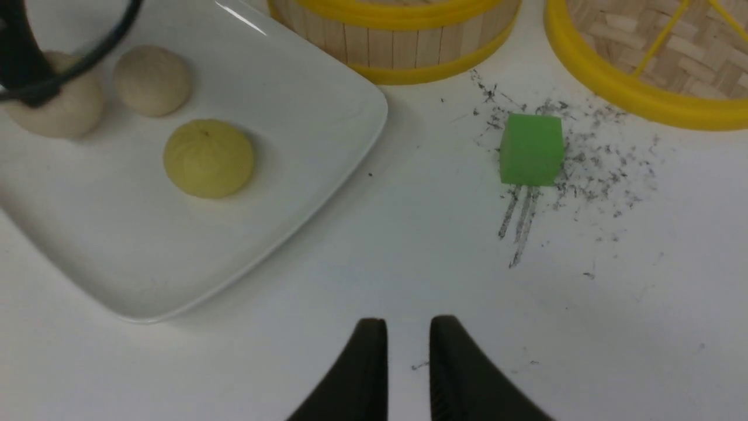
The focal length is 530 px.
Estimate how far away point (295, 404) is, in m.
0.30
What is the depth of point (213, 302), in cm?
32.7
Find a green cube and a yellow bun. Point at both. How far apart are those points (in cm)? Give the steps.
Green cube: at (530, 154), depth ~ 34.7 cm
Yellow bun: at (208, 154), depth ~ 33.1 cm
Gap across the image ~ 20.5 cm
Depth gap = 34.7 - 33.1 = 1.6 cm
Distance = sqrt(gap across the image**2 + depth gap**2) = sqrt(20.5**2 + 1.6**2) = 20.6 cm
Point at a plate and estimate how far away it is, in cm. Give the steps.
Position in the image: (152, 246)
Edges: (49, 258), (302, 40)
Apparent size = sqrt((302 - 49)**2 + (258 - 40)**2) = 334 px
Real size ~ 23.5 cm
Depth = focal length * real size / apparent size = 530 * 23.5 / 334 = 37.3 cm
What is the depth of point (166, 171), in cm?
34.5
